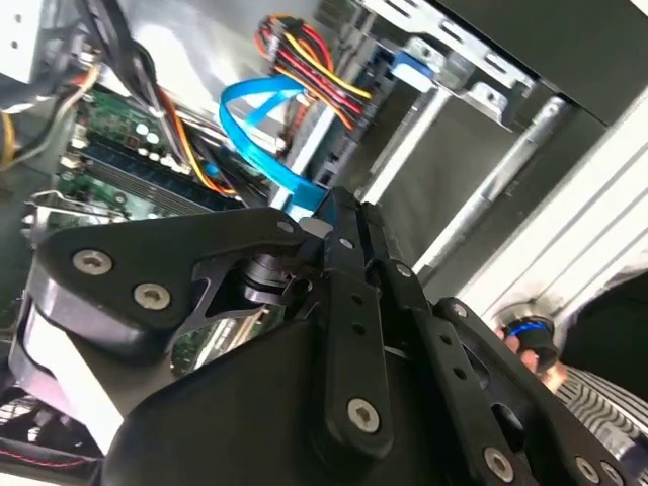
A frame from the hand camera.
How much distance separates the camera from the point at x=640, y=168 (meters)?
0.373 m
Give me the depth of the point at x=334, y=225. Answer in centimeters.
13.0 cm
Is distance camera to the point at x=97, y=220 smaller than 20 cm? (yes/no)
No
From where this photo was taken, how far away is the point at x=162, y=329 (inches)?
2.6 in
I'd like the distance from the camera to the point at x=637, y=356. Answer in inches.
26.0 in
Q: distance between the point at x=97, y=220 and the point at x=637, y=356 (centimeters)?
81.2 cm
